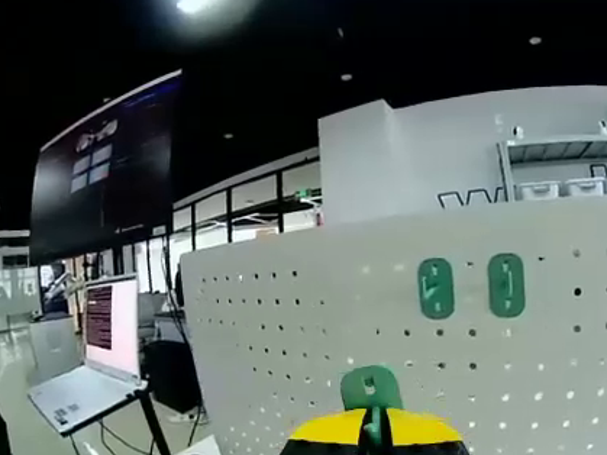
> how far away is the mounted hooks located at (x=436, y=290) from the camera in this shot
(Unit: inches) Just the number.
7.9
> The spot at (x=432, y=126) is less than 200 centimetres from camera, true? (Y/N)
N
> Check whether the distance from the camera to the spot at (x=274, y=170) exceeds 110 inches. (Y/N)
Y
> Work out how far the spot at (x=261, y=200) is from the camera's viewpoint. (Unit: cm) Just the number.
455.8
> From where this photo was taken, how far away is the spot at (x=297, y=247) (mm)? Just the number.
280
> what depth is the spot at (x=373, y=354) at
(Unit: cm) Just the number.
22.9
